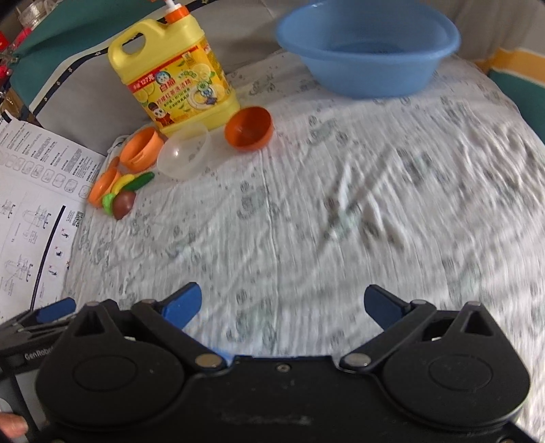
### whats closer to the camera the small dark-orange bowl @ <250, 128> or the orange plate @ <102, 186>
small dark-orange bowl

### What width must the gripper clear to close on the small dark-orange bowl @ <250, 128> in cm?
6.7

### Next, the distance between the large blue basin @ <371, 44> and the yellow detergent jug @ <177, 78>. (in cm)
35.3

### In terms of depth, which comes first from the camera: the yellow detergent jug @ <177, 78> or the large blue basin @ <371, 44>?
yellow detergent jug

